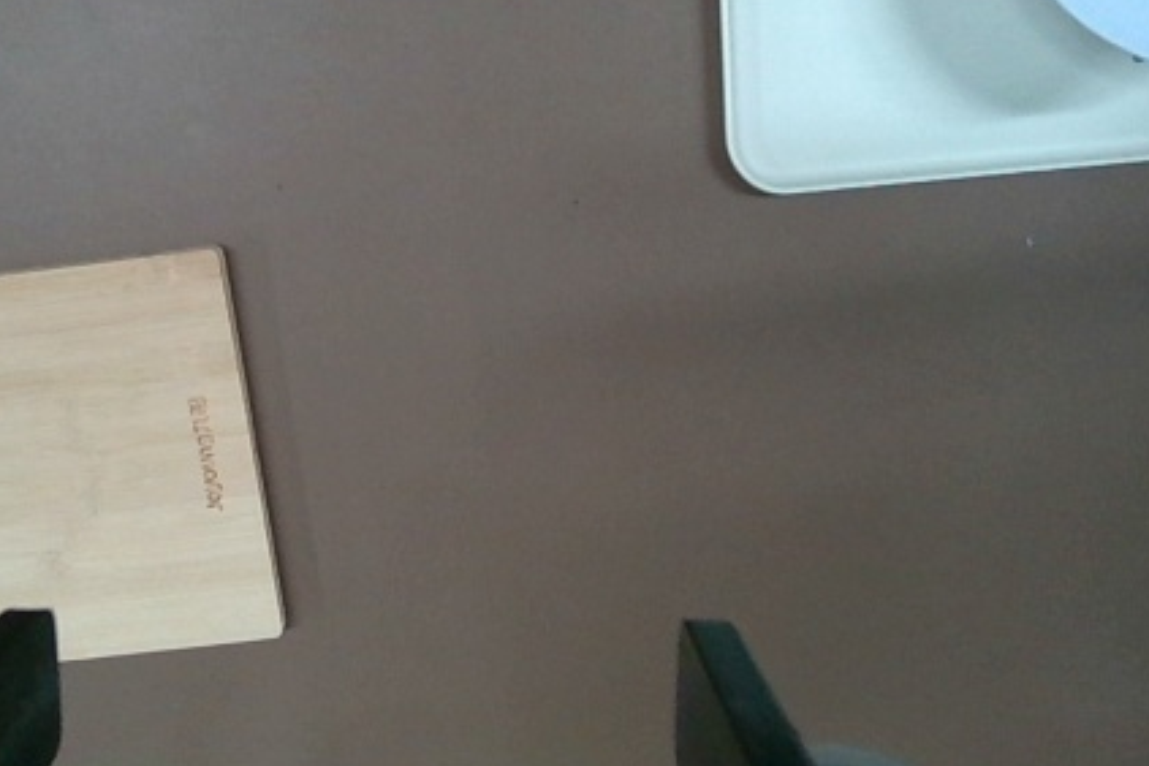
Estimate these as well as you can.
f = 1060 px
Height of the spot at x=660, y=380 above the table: 0.0 inches.
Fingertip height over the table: 17.5 inches.
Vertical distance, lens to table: 23.4 inches.
